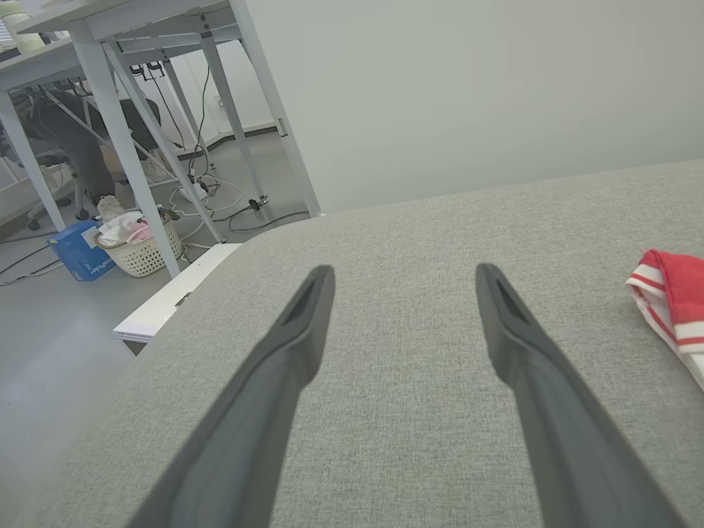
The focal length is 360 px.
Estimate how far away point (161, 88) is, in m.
2.321
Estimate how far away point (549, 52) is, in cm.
55.9
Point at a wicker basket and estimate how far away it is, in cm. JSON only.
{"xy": [138, 259], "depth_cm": 129.4}
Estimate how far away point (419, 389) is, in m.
0.234
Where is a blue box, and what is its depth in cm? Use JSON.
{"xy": [86, 259], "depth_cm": 140.9}
